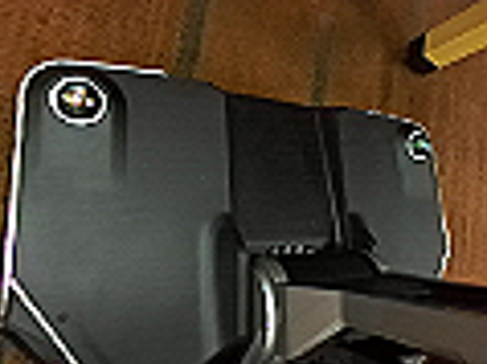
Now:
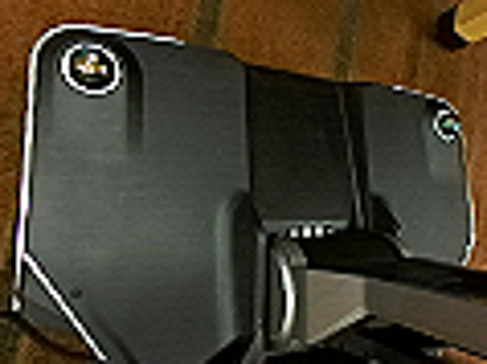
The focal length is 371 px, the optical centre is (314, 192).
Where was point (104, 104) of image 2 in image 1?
[90, 134]
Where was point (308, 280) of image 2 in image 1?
[288, 296]
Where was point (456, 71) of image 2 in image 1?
[427, 94]
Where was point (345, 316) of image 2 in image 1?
[325, 329]
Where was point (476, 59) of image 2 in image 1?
[447, 82]
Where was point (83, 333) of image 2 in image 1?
[67, 354]
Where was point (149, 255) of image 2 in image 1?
[134, 278]
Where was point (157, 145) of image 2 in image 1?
[142, 171]
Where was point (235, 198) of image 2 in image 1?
[218, 220]
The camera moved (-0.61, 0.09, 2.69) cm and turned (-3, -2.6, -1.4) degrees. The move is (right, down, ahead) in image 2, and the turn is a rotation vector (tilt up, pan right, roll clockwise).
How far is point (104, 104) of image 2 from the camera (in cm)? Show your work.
In image 1: (90, 134)
Lens distortion: small
Without the rotation = (90, 134) rotated by (3, 2.6, 1.4) degrees = (112, 110)
Parallax in x = 112 - 104 = 8 px, too small to triangulate
Depth ≈ 39.6 cm
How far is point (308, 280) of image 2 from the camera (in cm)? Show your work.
In image 1: (288, 296)
Lens distortion: small
Without the rotation = (288, 296) rotated by (3, 2.6, 1.4) degrees = (303, 275)
Parallax in x = 303 - 308 = -5 px, too small to triangulate
Depth ≈ 35.9 cm
